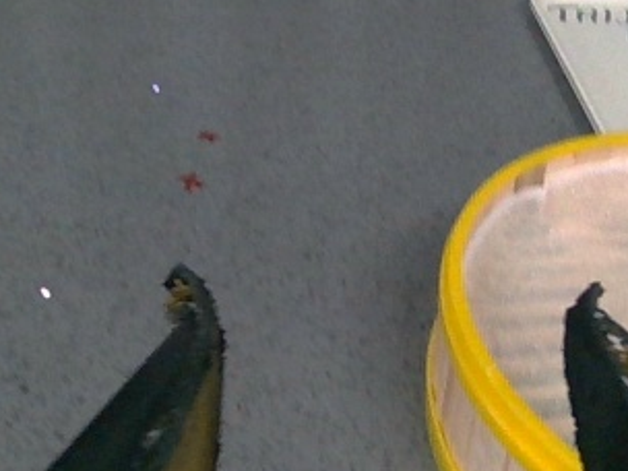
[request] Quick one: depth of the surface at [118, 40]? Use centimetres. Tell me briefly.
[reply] I'd estimate 59.4 cm.
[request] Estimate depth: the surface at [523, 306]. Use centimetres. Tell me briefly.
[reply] The depth is 33.3 cm.
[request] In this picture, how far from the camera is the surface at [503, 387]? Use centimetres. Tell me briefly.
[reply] Close to 25.3 cm.
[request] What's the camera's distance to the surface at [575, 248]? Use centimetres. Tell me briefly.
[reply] 36.4 cm or so.
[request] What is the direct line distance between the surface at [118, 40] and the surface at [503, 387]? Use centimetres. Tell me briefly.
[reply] approx 43.8 cm
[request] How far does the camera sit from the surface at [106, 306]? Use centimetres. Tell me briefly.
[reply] Its depth is about 37.3 cm.
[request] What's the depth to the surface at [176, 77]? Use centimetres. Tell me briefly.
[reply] Somewhere near 55.0 cm.
